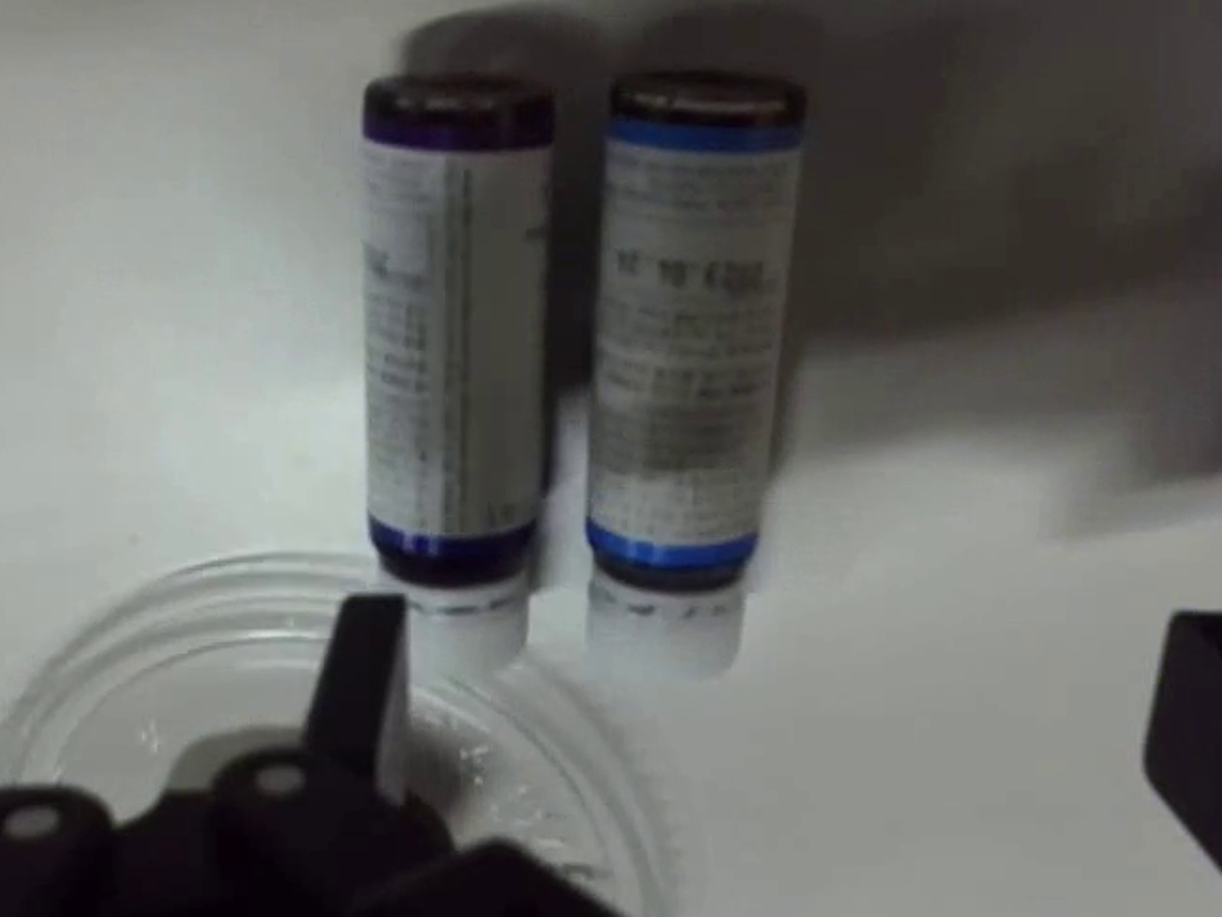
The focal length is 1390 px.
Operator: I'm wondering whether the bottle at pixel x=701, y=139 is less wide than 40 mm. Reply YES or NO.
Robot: YES
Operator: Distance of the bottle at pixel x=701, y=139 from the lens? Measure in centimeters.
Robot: 16.2 cm.
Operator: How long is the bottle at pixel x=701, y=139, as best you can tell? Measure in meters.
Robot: Around 0.080 m, longest side.
